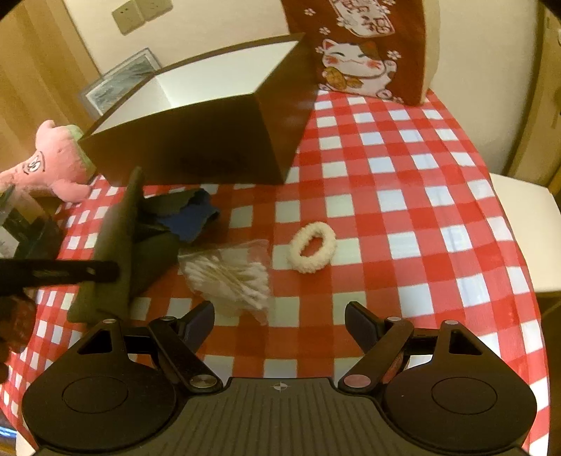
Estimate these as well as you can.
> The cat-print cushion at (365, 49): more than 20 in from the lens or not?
No
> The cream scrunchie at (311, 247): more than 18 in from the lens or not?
No
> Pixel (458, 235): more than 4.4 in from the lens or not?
Yes
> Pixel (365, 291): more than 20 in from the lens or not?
No
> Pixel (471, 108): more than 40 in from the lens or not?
No
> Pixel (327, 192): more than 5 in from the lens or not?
Yes
